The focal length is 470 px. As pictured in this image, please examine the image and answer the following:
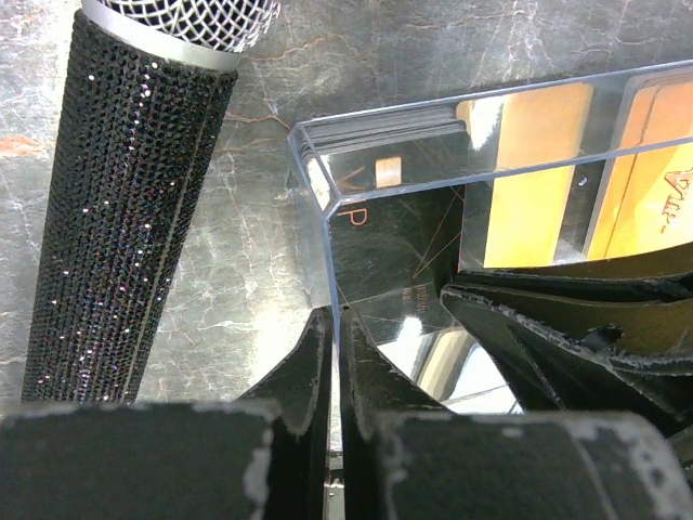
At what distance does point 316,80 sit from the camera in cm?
15.7

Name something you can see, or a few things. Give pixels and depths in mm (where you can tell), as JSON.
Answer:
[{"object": "clear acrylic tray", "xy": [528, 108]}, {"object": "black glitter-covered microphone", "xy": [127, 194], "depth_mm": 121}]

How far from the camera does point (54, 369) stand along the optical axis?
150 mm

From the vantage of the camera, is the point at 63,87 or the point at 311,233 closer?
the point at 63,87

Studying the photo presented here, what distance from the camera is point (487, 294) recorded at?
15.4 cm

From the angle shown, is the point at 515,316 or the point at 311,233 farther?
the point at 311,233

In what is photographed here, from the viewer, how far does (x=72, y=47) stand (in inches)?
4.21

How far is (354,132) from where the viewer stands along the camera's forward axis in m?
0.153

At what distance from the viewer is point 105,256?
0.130 m

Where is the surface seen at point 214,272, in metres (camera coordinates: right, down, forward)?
(-0.053, 0.005, 0.189)

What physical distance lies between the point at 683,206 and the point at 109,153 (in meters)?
0.229

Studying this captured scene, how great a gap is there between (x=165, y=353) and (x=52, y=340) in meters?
0.063

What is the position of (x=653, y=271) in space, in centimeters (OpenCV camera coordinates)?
(7.9, 0.3, 12.1)

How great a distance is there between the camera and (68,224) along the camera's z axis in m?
0.124

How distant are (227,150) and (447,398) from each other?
7.59 inches

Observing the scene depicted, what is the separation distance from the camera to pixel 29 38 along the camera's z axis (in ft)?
0.425

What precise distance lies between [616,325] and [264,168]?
0.396 ft

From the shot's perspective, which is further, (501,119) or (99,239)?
(501,119)
